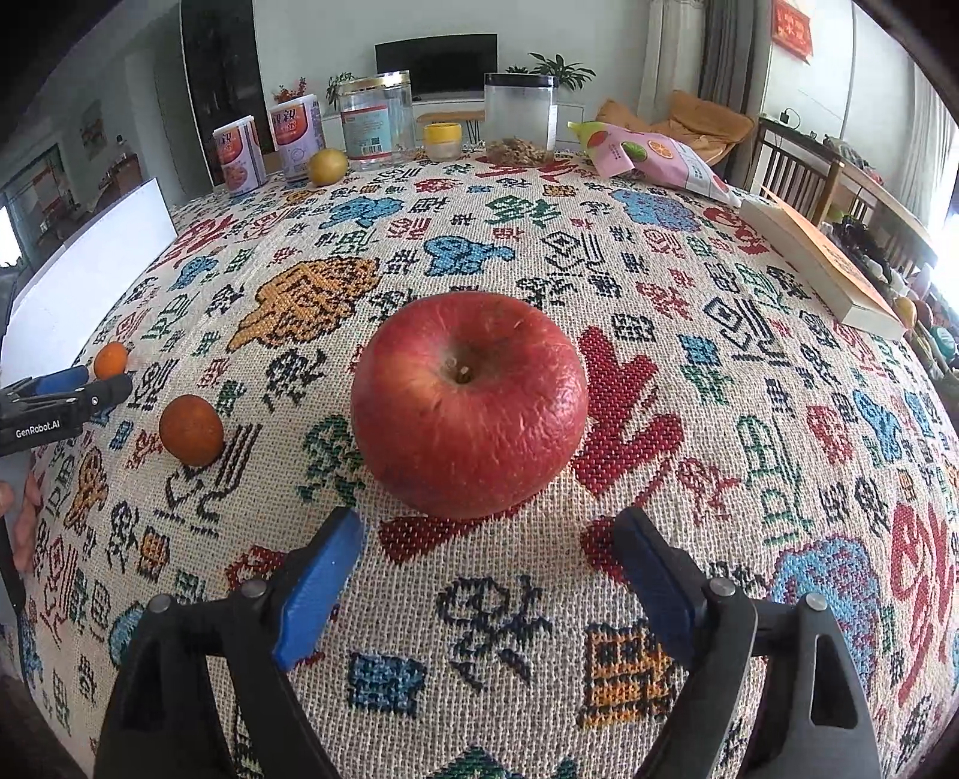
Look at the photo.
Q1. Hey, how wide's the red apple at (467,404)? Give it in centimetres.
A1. 6.4 cm

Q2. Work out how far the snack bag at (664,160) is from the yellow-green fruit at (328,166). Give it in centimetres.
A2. 38.0 cm

